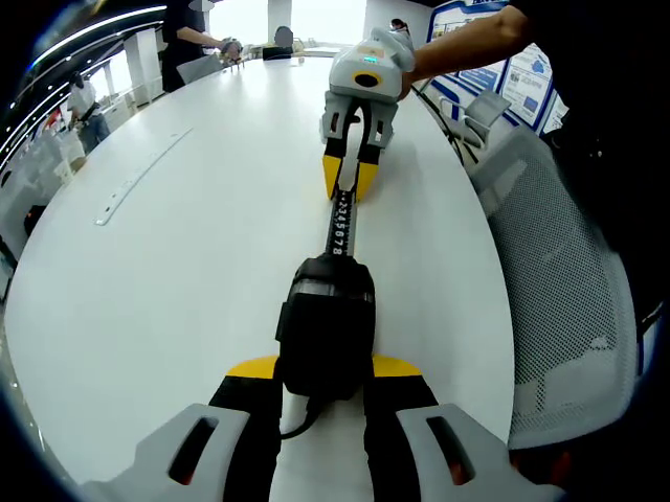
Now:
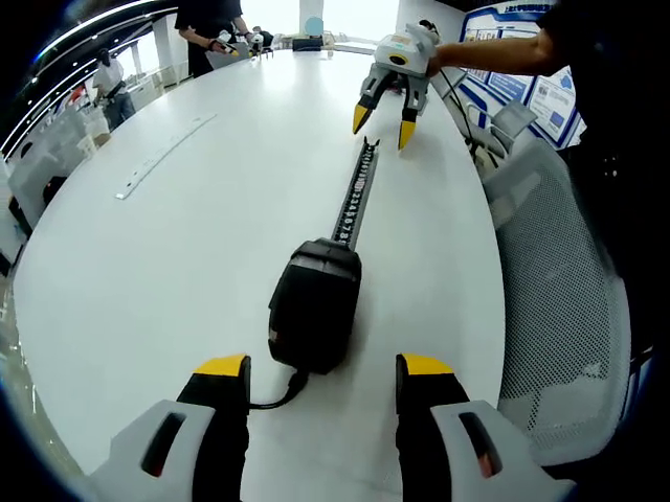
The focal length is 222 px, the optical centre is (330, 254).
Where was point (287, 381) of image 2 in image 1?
[303, 409]
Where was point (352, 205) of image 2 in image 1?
[342, 213]
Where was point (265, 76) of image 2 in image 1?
[238, 87]
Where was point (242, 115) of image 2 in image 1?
[217, 129]
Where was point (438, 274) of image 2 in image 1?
[437, 275]
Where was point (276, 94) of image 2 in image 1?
[250, 104]
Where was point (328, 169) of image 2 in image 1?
[312, 178]
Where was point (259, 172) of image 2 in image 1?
[240, 186]
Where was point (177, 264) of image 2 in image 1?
[165, 293]
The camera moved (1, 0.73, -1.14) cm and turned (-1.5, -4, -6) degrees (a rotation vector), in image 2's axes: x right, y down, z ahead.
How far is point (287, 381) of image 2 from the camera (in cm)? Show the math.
In image 1: (303, 409)
Lens distortion: too large to triangulate
Estimated depth ≈ 15.7 cm
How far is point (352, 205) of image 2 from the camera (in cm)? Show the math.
In image 1: (342, 213)
Lens distortion: small
With the camera's turn undone = (342, 213) rotated by (1.5, 4, 6) degrees = (362, 209)
Disparity in x = 362 − 352 = 10 px
Pixels from centre = 362 − 330 = 32 px
Depth = (focal length × move right − pixels from centre × move ahead) / disparity = (222 × 1 − 32 × (-1.14)) / 10 = (222 − (-36.48)) / 10 = 258.48 / 10 = 25.8 cm
